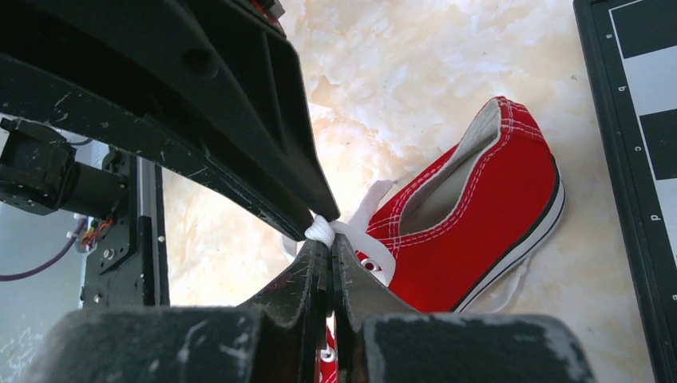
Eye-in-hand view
[request] lateral delta fingertips to the shoe located at (x=466, y=221)
Give it in millimeters. Reply in plain English.
[reply] I'd say 66 mm right.
[request] What is the Euclidean distance from the gripper fingertips to the white shoelace located at (x=322, y=230) in millimeters? Reply in plain English.
[reply] Approximately 14 mm.
[request] how far ahead of the gripper tips is the shoe located at (x=466, y=221) along its axis
Give it in millimeters. Reply in plain English.
[reply] It's 17 mm.
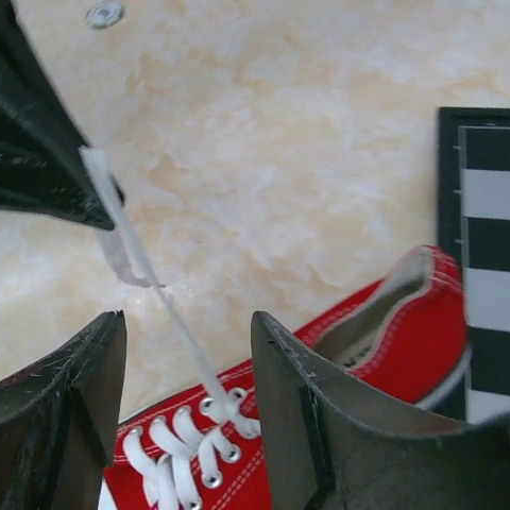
[request] lateral delta fingertips to the white shoelace located at (x=170, y=488)
Give it in millimeters. Reply in plain English.
[reply] I'd say 9 mm left.
[request] What is the Euclidean distance from the gripper fingertips to the shoe located at (x=189, y=464) in millimeters? Reply in plain English.
[reply] Approximately 110 mm.
